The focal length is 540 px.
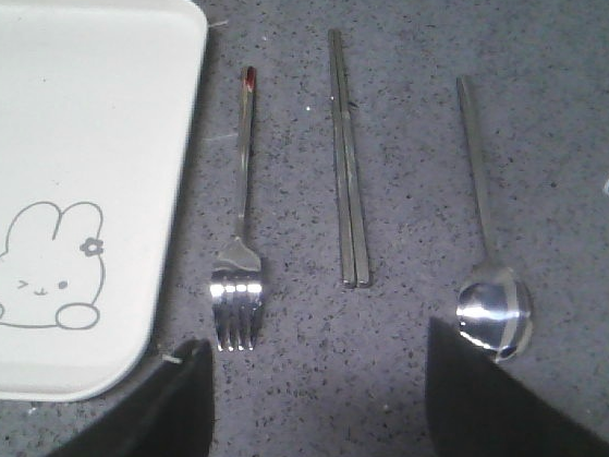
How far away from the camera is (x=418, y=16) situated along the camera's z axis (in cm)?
37.4

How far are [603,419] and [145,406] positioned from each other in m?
0.228

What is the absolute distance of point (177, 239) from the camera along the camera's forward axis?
0.286m

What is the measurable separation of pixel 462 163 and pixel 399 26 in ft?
0.391

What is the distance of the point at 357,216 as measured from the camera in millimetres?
289

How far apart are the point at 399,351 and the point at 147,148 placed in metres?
0.182

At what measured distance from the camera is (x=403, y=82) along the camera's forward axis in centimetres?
34.3

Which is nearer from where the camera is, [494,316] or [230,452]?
[230,452]

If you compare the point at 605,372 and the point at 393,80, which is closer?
the point at 605,372

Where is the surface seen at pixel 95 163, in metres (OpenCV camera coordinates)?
(-0.119, -0.037, 0.309)

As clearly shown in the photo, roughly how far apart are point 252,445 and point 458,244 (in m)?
0.143

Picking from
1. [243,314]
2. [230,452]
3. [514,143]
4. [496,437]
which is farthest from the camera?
[514,143]

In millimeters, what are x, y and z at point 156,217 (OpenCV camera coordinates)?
(-80, -6, 291)

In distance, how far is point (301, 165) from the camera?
0.310 metres

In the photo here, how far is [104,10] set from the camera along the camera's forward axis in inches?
14.50

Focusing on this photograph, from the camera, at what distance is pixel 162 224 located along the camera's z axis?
0.288m

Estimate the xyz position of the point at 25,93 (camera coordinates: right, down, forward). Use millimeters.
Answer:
(-171, -83, 335)

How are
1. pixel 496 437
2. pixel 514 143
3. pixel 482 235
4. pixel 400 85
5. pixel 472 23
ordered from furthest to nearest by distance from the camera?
1. pixel 472 23
2. pixel 400 85
3. pixel 514 143
4. pixel 482 235
5. pixel 496 437

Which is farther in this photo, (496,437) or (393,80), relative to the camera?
(393,80)

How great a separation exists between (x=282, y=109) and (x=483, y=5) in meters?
0.170

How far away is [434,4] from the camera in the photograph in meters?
0.381

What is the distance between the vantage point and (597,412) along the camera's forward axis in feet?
0.790

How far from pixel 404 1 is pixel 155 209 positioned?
232 mm
